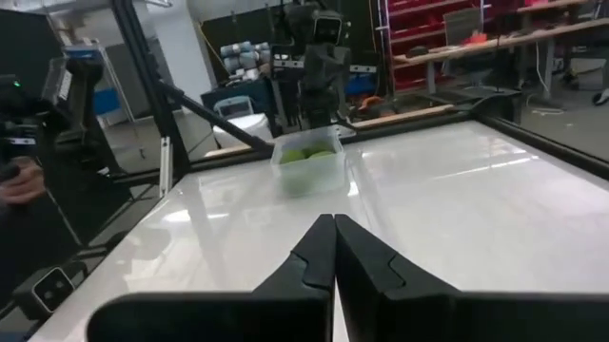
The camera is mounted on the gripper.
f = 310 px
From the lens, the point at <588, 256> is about 30 cm away.
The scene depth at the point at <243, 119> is 252 cm.
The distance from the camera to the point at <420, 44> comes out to 357 cm.
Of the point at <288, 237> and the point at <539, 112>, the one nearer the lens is the point at <288, 237>.
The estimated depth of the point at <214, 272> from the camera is 39 cm.
